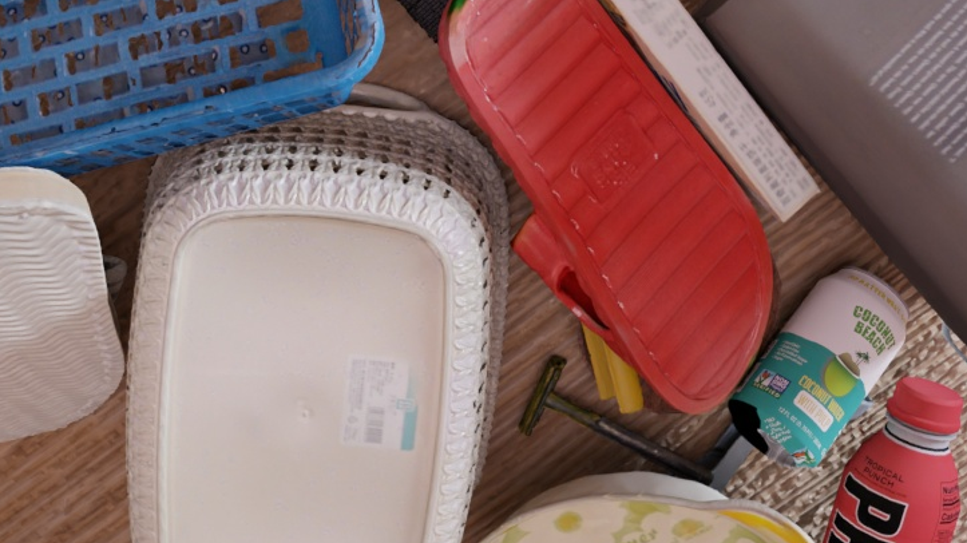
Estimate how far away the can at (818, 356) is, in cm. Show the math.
Edges: (887, 283), (760, 452)
Physical size: about 10.9 cm
Apparent size = sqrt((887 - 760)^2 + (452 - 283)^2) = 211 px
Focal length: about 1230 px
Depth = focal length * physical size / apparent size = 1230 * 10.9 / 211 = 63.5 cm
